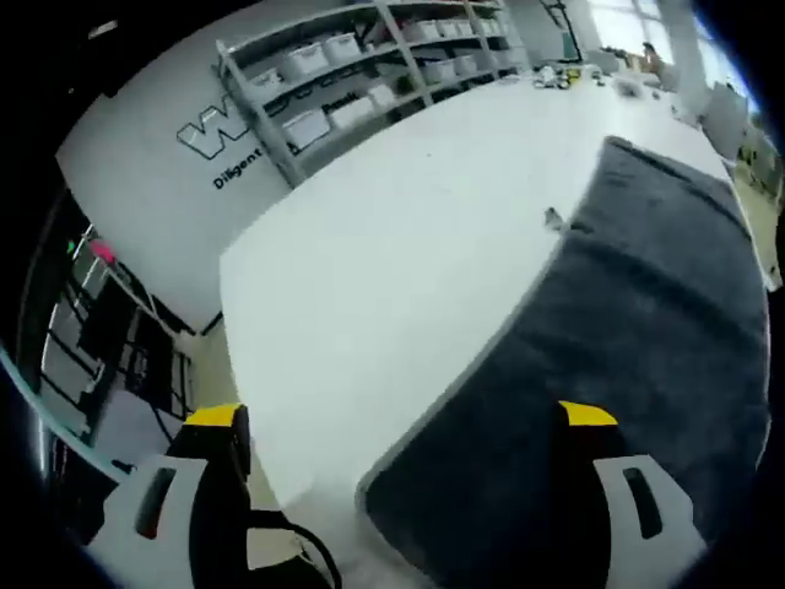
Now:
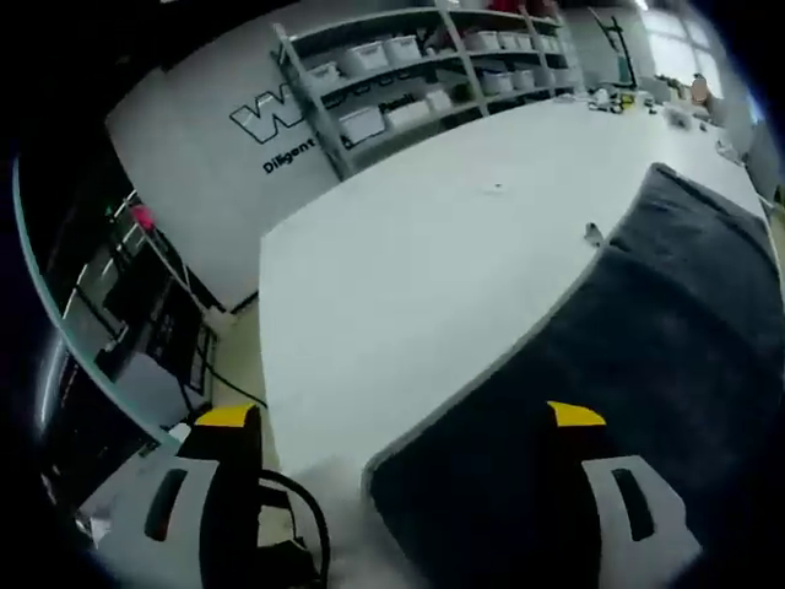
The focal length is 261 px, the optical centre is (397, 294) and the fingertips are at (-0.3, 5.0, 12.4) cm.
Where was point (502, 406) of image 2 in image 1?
[480, 411]
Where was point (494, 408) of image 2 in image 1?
[473, 413]
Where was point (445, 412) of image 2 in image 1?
[426, 424]
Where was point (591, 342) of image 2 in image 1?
[561, 334]
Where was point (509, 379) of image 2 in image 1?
[485, 382]
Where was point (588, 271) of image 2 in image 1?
[552, 260]
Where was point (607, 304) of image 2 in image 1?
[576, 292]
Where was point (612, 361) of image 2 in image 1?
[583, 350]
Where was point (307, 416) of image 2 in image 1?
[291, 435]
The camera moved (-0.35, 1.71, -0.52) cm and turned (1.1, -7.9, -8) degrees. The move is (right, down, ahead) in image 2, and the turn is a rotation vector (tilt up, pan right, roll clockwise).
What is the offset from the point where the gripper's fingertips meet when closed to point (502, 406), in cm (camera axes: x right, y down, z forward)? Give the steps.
Same point in image 1: (480, 411)
Lens distortion: significant, but it mostly cancels in the depth
Without the rotation = (480, 411) rotated by (-1.1, 7.9, 8) degrees = (504, 437)
Shift in y = 437 - 406 = 31 px
Pixels from centre = 437 - 294 = 143 px
Depth = (focal length * move down - pixels from centre * move ahead) / shift = (261 * 1.71 - 143 * (-0.52)) / 31 = (446.31 - (-74.36)) / 31 = 520.67 / 31 = 16.8 cm
Right of the camera ≈ 7.7 cm
Down from the camera ≈ 8.3 cm
From the fingertips = (right, down, depth) - fingertips = (7.7, 8.3, 16.8) - (-0.3, 5.0, 12.4) = (8.0, 3.3, 4.4) cm
Would the fingertips close on that exact spot? no
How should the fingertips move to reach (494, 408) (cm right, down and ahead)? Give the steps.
Same point in image 1: (473, 413)
Lens distortion: significant, but it mostly cancels in the depth
Without the rotation = (473, 413) rotated by (-1.1, 7.9, 8) degrees = (496, 438)
Shift in y = 438 - 408 = 30 px
Pixels from centre = 438 - 294 = 144 px
Depth = (focal length * move down - pixels from centre * move ahead) / shift = (261 * 1.71 - 144 * (-0.52)) / 30 = (446.31 - (-74.88)) / 30 = 521.19 / 30 = 17.4 cm
Right of the camera ≈ 7.3 cm
Down from the camera ≈ 8.6 cm
From the fingertips = (right, down, depth) - fingertips = (7.3, 8.6, 17.4) - (-0.3, 5.0, 12.4) = (7.6, 3.6, 5.0) cm
Would the fingertips close on that exact spot? no
